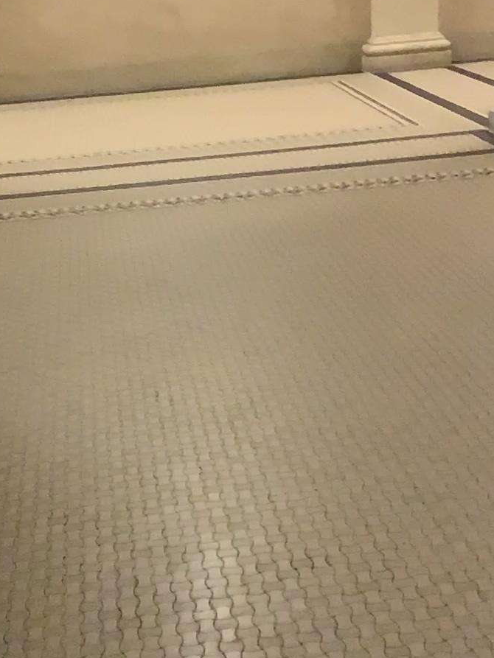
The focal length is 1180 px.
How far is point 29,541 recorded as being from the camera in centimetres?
278

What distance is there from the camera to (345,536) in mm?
2728

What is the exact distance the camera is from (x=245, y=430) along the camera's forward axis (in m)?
3.30

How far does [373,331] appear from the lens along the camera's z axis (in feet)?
13.1

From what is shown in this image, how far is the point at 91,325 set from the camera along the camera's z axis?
421cm

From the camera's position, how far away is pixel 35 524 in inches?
113

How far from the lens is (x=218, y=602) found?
2.50 m

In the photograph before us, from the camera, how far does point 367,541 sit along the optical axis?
8.86ft

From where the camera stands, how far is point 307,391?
11.6 ft
